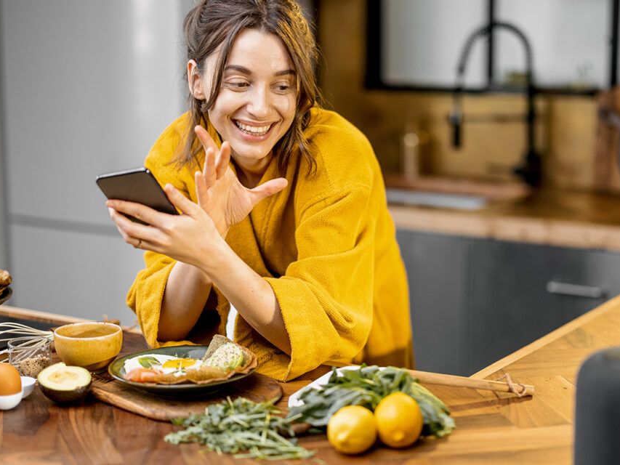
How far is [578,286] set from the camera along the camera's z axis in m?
3.02

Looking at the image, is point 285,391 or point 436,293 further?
point 436,293

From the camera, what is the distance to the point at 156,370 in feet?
4.94

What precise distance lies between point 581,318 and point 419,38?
2.17m

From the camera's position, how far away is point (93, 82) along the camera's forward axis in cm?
369

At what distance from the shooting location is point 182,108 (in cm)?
349

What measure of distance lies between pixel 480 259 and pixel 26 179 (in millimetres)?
1871

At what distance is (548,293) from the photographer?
3.07 meters

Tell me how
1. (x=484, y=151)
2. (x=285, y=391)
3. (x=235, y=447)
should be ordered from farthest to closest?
1. (x=484, y=151)
2. (x=285, y=391)
3. (x=235, y=447)

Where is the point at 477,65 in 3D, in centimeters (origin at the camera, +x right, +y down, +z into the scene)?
(66, -66, 389)

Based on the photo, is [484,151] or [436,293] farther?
[484,151]

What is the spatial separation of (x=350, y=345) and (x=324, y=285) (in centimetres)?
12

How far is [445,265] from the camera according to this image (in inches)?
127

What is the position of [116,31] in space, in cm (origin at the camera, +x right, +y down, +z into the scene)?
(-69, -72, 358)

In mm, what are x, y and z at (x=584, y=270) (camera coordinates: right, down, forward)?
(843, 117, 3012)

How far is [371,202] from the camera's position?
78.6 inches

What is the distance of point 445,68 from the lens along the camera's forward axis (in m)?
3.96

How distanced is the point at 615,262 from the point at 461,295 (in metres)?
0.51

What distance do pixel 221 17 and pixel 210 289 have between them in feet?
1.59

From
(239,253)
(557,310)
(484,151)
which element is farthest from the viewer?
(484,151)

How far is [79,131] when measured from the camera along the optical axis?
12.4 feet

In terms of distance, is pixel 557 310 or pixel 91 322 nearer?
pixel 91 322

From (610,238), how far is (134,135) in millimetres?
1711
